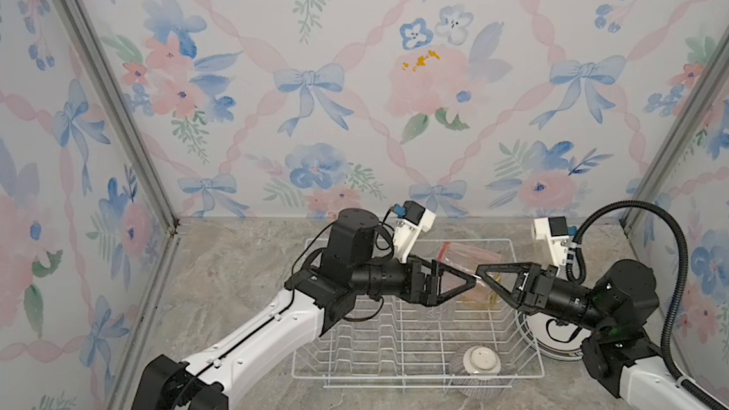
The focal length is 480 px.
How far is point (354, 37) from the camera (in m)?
0.919
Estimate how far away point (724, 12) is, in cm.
86.4
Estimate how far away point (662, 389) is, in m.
0.552
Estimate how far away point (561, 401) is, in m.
0.930
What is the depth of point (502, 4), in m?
0.868
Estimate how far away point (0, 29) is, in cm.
69.7
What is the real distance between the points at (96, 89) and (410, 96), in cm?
62.5
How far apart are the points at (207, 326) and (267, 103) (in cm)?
49.1
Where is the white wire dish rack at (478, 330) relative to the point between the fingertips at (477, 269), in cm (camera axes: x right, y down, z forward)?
6.9, 13.0, 31.0
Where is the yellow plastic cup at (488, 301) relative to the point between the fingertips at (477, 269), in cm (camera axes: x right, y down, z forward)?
1.3, 4.7, -0.9
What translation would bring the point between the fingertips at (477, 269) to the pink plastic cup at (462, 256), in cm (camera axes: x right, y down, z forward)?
6.2, -3.3, 44.8
